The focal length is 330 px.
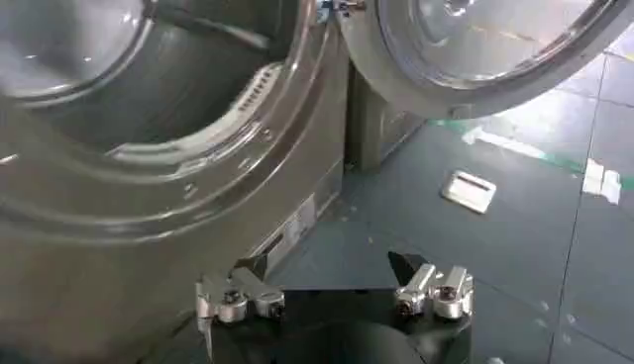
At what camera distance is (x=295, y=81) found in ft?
1.86

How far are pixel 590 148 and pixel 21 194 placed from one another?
1.30 meters

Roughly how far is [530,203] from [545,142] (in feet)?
0.98

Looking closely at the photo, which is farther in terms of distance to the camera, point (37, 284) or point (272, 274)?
point (272, 274)

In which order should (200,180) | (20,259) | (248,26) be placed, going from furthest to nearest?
(248,26)
(200,180)
(20,259)

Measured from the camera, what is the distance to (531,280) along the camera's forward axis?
2.245 ft

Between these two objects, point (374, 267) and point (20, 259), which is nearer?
point (20, 259)

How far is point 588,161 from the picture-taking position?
941 millimetres

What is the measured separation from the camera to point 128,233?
1.304 feet

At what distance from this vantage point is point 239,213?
548 millimetres

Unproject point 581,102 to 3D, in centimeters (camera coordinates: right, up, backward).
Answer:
(94.8, 30.3, -116.8)

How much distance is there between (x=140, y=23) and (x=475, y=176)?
38.57 inches

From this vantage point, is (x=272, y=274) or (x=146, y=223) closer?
(x=146, y=223)

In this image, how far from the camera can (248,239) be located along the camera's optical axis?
59.6 centimetres

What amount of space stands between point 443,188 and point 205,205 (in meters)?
0.65

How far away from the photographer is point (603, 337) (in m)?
0.60

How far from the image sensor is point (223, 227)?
1.736 feet

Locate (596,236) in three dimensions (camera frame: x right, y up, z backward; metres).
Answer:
(0.651, -0.118, -0.757)

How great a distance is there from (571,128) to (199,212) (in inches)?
46.49

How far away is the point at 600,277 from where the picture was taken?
68.4cm

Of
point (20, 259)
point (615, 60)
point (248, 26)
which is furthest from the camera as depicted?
point (615, 60)

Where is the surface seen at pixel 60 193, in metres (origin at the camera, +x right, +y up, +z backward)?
(-0.257, -0.007, -0.324)

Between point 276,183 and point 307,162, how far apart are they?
0.309 ft
